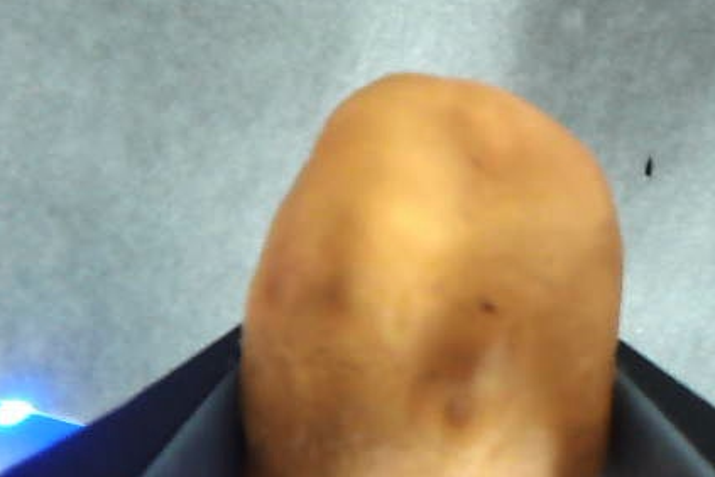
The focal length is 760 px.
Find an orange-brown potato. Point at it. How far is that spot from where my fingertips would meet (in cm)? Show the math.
Where the fingertips would meet: at (430, 339), depth: about 13.4 cm
Orange-brown potato: at (435, 303), depth: about 8.8 cm
Forward = object depth - fingertip depth = 8.8 - 13.4 = -4.6 cm
Right of the fingertips: about 0.1 cm
Down from the fingertips: about -1.3 cm
Distance = sqrt(forward^2 + right^2 + down^2) = sqrt((-4.6)^2 + 0.1^2 + (-1.3)^2) = 4.8 cm
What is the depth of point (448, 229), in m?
0.09
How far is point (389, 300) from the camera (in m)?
0.09
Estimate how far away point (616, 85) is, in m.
0.22
